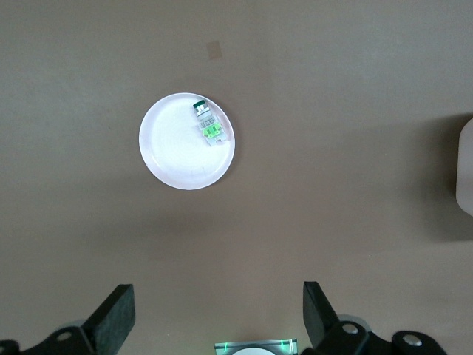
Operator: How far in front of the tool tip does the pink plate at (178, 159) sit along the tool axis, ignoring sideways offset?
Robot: Around 0.414 meters forward.
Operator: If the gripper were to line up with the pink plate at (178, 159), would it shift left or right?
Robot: Easy: left.
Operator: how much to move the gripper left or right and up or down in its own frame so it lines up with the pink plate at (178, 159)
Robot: Go 0.111 meters left and 0.068 meters up.
